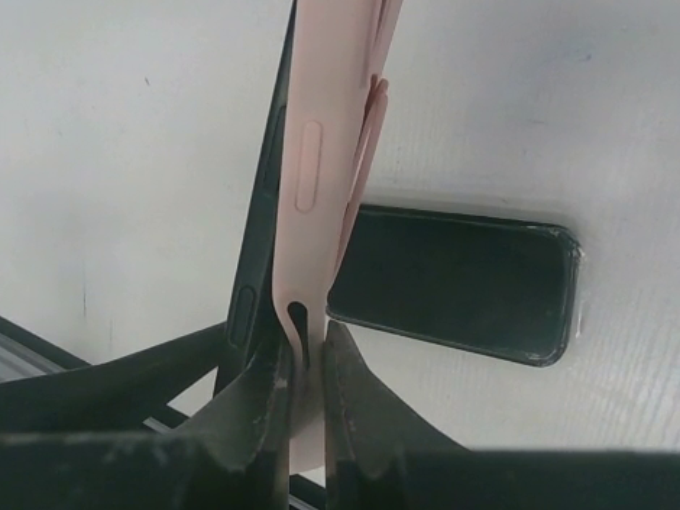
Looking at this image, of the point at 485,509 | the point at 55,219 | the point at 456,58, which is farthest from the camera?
the point at 55,219

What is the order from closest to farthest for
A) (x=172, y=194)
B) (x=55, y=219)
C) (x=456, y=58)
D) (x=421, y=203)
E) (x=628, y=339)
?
(x=628, y=339) → (x=456, y=58) → (x=421, y=203) → (x=172, y=194) → (x=55, y=219)

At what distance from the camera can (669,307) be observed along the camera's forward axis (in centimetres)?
27.6

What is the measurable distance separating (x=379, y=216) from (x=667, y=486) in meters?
0.309

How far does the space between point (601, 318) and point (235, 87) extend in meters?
0.274

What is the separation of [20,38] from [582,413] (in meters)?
0.567

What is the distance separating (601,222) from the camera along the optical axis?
28.6cm

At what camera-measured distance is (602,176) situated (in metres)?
0.283

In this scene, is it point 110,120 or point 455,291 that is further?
point 110,120

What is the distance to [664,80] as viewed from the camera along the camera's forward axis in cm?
26.4

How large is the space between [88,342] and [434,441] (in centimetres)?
53.4

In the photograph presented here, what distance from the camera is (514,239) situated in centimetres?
30.0

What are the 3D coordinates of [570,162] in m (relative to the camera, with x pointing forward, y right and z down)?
(0.289, 0.116, -0.046)

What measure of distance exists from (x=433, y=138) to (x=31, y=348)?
51.7cm

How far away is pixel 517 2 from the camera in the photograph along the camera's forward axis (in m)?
0.291

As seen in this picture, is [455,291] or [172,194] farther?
[172,194]

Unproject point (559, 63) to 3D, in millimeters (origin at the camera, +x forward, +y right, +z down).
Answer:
(285, 108, -95)

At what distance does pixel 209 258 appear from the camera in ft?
1.418

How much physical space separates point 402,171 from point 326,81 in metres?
0.235

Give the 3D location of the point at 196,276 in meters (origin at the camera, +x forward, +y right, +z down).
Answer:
(0.443, -0.114, 0.017)

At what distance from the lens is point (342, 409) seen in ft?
0.289

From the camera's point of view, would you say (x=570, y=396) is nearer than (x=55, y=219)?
Yes

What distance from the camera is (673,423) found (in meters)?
0.282
